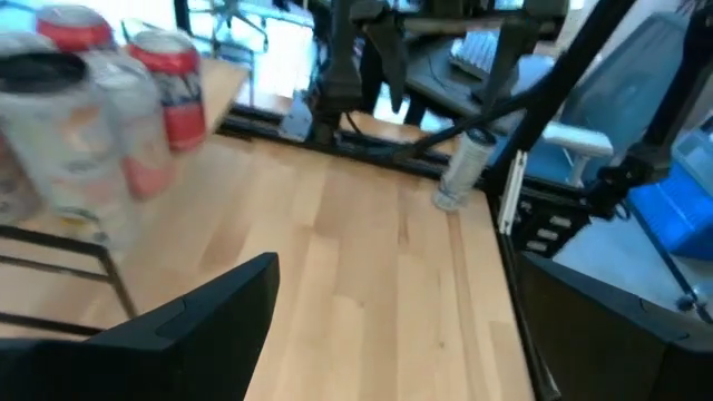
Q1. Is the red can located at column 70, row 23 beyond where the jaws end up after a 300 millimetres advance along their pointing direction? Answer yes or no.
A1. No.

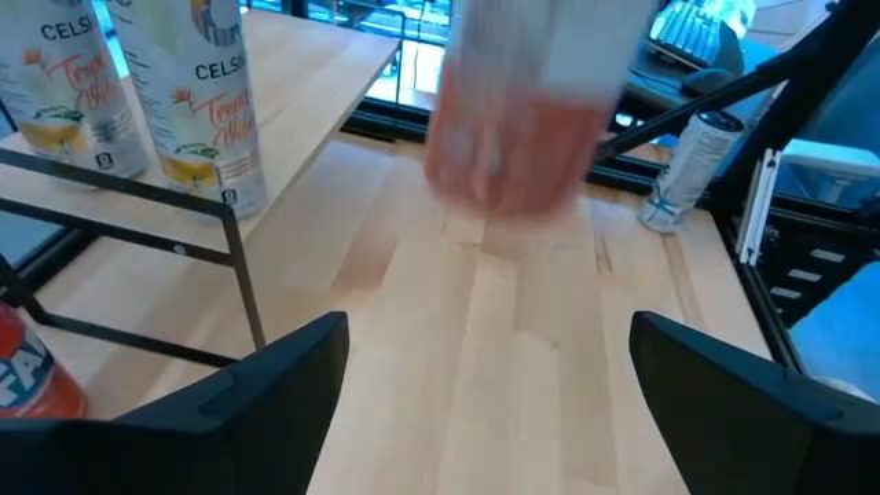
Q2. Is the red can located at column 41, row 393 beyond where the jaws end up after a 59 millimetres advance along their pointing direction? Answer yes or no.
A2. Yes.

